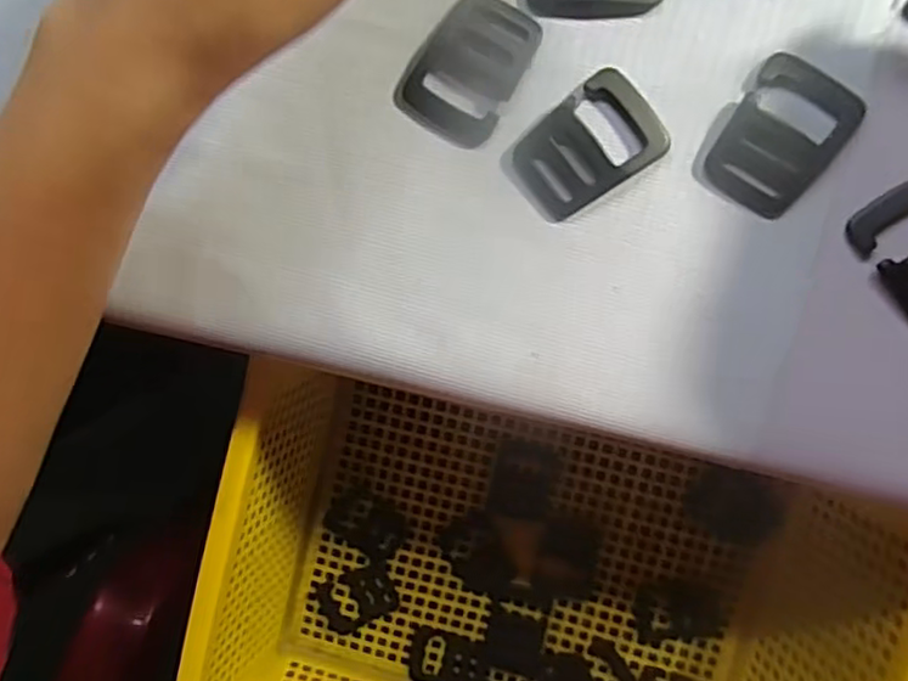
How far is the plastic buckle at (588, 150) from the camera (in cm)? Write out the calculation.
Opposite edges: (524, 192), (647, 102)
Real size ≈ 4.9 cm
Size in the image = √((647 − 524)² + (192 − 102)²) = 152 px
Focal length ≈ 770 px
Distance = focal length × real size ÷ size in the image = 770 × 4.9 ÷ 152 = 24.8 cm
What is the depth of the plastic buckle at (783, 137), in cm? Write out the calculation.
Opposite edges: (824, 72), (739, 205)
Real size ≈ 4.8 cm
Size in the image = √((824 − 739)² + (205 − 72)²) = 158 px
Distance = focal length × real size ÷ size in the image = 770 × 4.8 ÷ 158 = 23.4 cm
